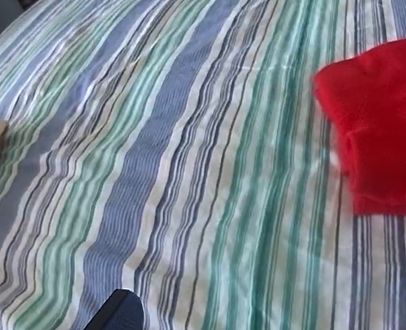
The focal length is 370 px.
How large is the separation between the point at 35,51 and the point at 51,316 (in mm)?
613

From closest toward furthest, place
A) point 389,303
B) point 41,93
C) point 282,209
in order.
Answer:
point 389,303, point 282,209, point 41,93

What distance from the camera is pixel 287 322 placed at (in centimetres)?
25.2

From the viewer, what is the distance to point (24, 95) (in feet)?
2.026

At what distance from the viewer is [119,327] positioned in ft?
0.318

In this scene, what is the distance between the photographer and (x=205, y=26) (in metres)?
0.573

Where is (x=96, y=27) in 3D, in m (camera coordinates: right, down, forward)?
(-0.227, -0.275, 0.712)

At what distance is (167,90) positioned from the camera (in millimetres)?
484

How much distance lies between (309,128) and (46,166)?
33.2 cm

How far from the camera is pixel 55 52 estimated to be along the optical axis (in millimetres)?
692

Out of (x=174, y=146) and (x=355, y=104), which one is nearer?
(x=355, y=104)

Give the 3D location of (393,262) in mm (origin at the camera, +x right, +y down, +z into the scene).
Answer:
(141, 74, 250)

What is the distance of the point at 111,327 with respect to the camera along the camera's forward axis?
0.093 metres

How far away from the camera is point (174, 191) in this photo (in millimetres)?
369

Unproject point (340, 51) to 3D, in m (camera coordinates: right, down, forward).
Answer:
(0.167, -0.146, 0.439)

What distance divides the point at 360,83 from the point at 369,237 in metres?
0.162

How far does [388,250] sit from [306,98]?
199 millimetres

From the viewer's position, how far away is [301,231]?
0.297 metres

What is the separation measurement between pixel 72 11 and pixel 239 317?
2.765ft

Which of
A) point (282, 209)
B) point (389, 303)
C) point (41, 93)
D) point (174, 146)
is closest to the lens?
point (389, 303)

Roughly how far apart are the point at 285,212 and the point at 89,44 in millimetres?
528

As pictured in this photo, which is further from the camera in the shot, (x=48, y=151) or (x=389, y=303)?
(x=48, y=151)

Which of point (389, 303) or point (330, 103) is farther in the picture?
point (330, 103)
